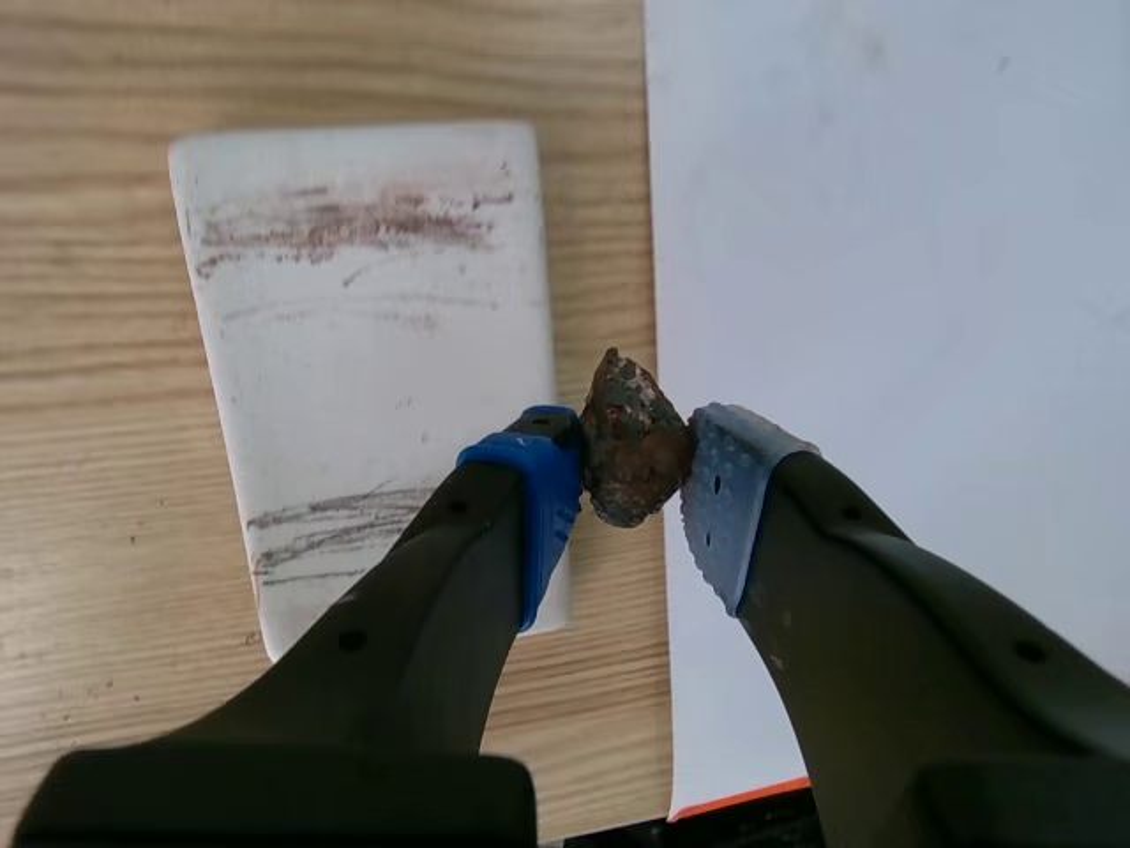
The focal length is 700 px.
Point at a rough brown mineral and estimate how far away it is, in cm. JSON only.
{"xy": [631, 446], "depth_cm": 12.8}
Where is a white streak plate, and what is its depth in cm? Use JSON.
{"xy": [362, 354], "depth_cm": 11.9}
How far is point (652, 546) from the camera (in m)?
0.155
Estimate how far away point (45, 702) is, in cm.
13.7
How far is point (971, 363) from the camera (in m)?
0.159
